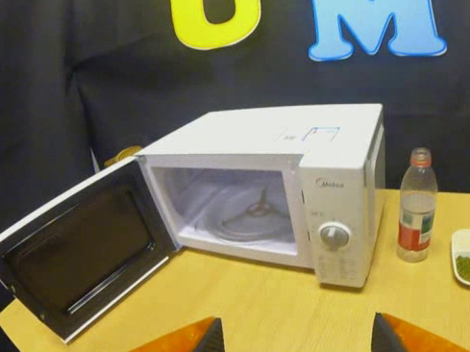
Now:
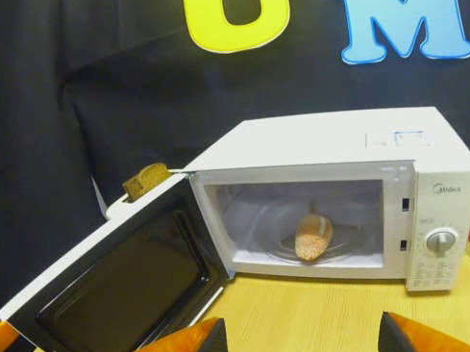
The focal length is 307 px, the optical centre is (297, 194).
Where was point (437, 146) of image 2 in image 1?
[339, 143]
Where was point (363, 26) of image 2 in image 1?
[330, 23]
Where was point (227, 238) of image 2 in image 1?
[175, 214]
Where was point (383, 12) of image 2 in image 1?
[350, 10]
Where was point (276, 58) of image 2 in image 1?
[250, 54]
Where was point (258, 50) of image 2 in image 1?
[232, 47]
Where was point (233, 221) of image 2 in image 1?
[188, 200]
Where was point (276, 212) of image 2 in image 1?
[231, 195]
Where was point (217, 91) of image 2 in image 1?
[198, 84]
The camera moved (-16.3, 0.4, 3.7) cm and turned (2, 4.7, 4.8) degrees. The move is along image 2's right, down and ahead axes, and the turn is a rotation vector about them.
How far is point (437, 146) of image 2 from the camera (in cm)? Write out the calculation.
Same point in image 1: (339, 143)
Lens distortion: too large to triangulate
Depth by eye ~ 37.1 cm
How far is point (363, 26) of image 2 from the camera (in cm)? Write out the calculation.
Same point in image 1: (330, 23)
Lens distortion: too large to triangulate
Depth by eye ~ 59.9 cm
